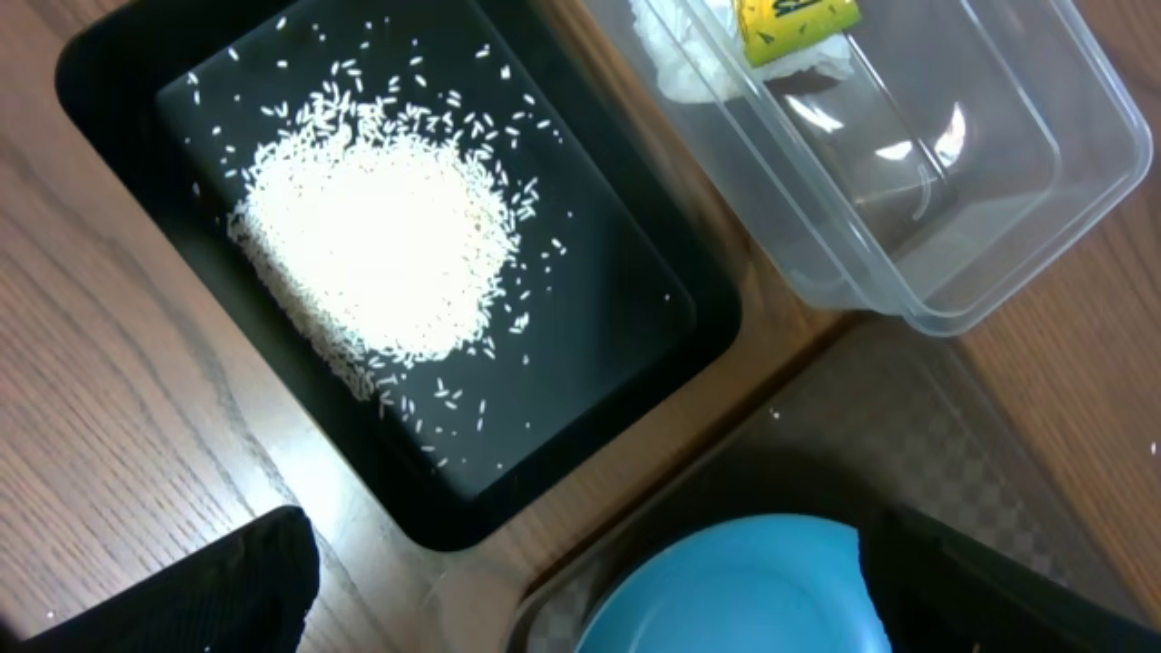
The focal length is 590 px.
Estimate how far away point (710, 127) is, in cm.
27.4
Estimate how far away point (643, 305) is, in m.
0.310
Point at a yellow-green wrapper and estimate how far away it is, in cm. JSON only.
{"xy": [784, 26], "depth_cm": 27.8}
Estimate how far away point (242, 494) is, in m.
0.281
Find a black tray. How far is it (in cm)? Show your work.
Pixel: (639, 314)
Endpoints: (238, 323), (568, 59)
Apparent size = √((568 − 238)² + (323 − 59)²) = 423 px
Actual size ≈ 20.5 cm
Distance from the camera = focal length × actual size ÷ apparent size = 590 × 20.5 ÷ 423 = 28.6 cm
